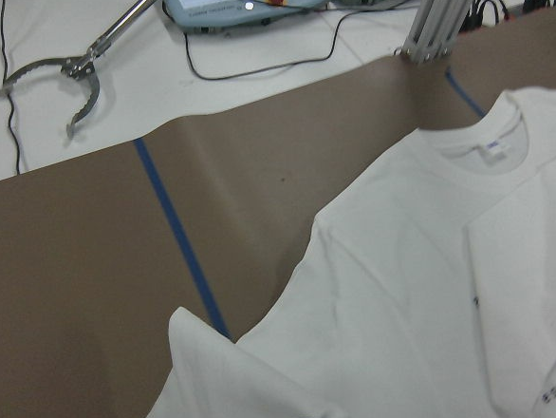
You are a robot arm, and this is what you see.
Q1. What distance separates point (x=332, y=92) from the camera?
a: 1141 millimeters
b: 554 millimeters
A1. b: 554 millimeters

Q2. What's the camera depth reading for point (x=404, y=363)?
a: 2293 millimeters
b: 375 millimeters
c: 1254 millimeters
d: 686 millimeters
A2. b: 375 millimeters

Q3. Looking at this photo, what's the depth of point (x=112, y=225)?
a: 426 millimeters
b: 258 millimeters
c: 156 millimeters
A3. a: 426 millimeters

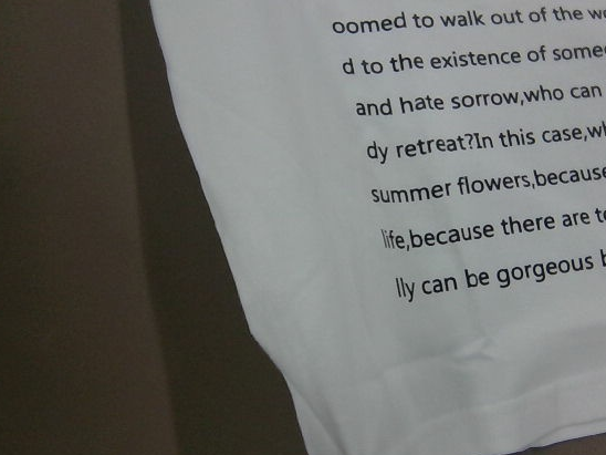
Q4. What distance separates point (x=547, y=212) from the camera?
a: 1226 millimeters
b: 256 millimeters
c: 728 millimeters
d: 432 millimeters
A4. b: 256 millimeters

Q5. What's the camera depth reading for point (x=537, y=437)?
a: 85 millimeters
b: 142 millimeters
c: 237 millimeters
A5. c: 237 millimeters

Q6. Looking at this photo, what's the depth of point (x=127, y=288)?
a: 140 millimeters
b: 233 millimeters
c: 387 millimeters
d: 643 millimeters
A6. b: 233 millimeters

